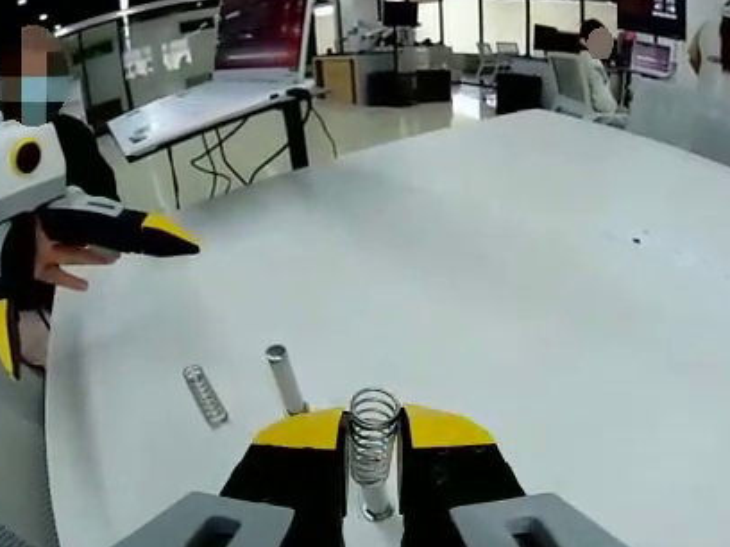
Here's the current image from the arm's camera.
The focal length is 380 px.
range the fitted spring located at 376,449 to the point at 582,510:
13.7 cm.
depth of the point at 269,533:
5.2 cm.
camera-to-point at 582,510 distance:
15.1 cm.
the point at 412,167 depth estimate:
58.5 cm.
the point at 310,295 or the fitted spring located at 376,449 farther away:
The point at 310,295.
